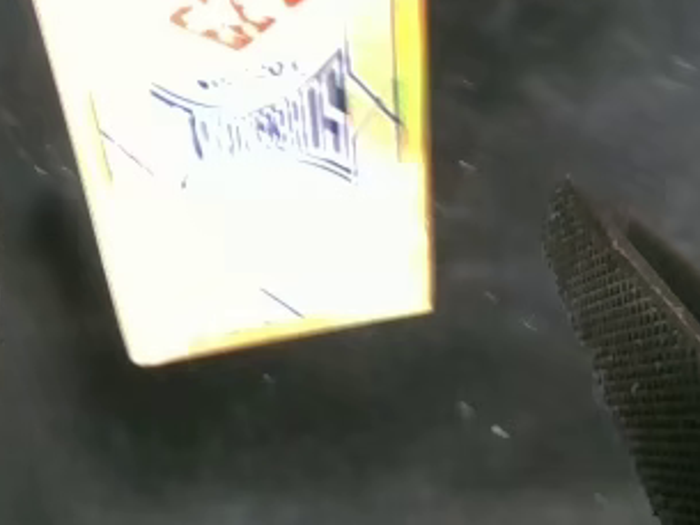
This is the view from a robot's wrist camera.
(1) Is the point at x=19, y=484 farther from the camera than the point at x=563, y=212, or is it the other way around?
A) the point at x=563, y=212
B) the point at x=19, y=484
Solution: B
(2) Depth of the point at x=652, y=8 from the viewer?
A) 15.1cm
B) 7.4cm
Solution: A
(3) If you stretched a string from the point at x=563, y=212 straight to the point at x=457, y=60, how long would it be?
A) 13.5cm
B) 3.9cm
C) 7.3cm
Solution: B
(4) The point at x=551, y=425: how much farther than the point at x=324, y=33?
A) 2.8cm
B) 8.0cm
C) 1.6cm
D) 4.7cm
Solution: B
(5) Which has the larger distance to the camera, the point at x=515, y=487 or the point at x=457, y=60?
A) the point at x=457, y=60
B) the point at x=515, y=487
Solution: B
